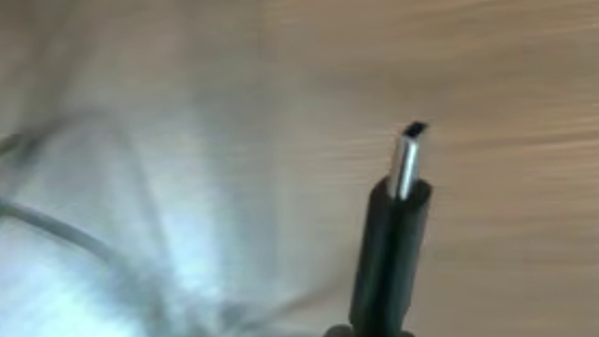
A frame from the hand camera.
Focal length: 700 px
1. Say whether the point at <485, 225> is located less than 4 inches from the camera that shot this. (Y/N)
N
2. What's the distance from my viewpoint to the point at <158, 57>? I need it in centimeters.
25.1 centimeters
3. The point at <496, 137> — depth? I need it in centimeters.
21.2 centimeters
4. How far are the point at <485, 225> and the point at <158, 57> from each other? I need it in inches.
5.0 inches
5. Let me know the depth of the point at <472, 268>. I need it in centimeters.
23.2 centimeters
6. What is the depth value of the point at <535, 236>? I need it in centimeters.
21.9 centimeters
